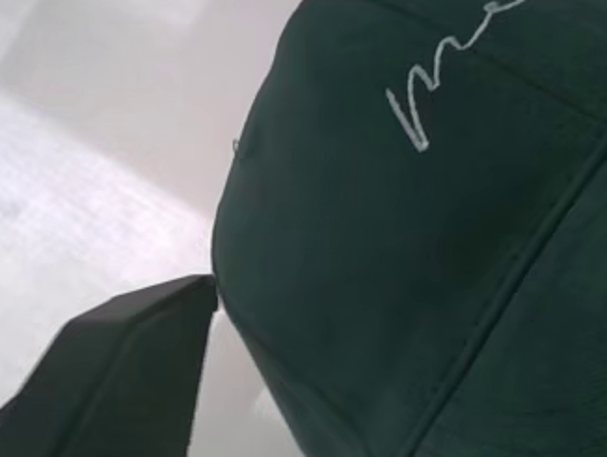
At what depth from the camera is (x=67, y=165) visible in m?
0.76

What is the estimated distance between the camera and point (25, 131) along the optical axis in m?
0.78

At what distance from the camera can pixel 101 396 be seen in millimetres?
74

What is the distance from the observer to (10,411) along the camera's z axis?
7.3cm

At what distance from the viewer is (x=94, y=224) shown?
0.73 m

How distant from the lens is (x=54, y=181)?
2.471 ft

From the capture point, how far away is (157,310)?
0.288 feet
